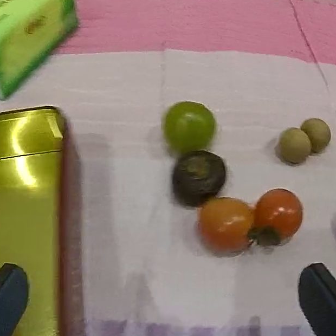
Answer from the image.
Operator: What gripper opening do I need for the green fruit at (188,126) (inches)?
Robot: about 1.5 in
Operator: The green tissue pack at (9,36) — depth (inches)?
Robot: about 10.1 in
Operator: From the camera, how far is the green fruit at (188,126) (inches)?
Robot: about 8.6 in
